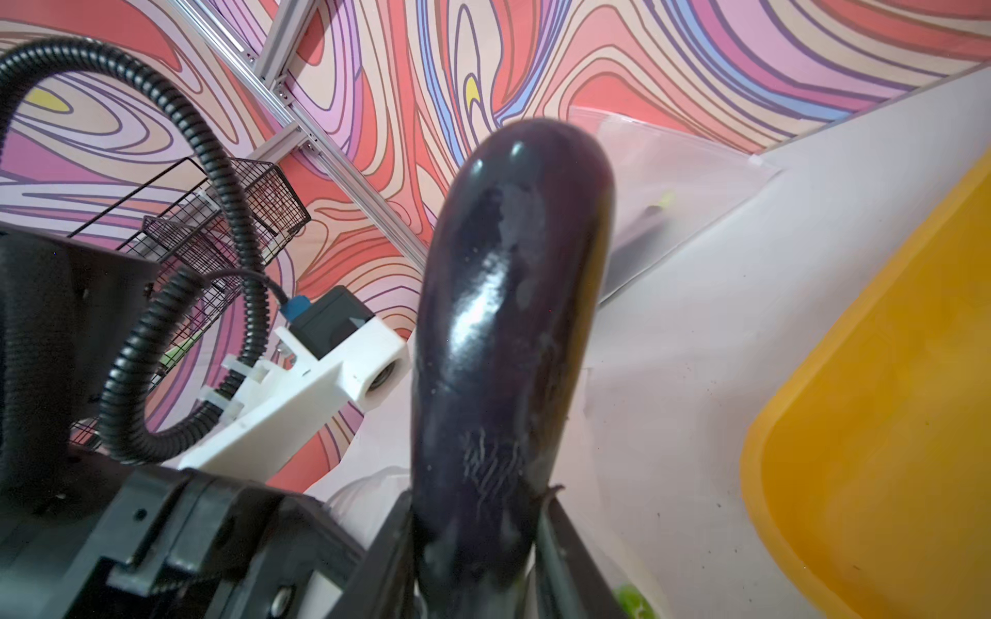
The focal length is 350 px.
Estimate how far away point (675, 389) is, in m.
0.277
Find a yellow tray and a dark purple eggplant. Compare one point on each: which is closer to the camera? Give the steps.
Yellow tray: at (884, 429), depth ≈ 18.3 cm
Dark purple eggplant: at (510, 331), depth ≈ 6.3 cm
Depths: 6.3 < 18.3
Answer: dark purple eggplant
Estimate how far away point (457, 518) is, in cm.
7.6
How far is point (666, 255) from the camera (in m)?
0.376
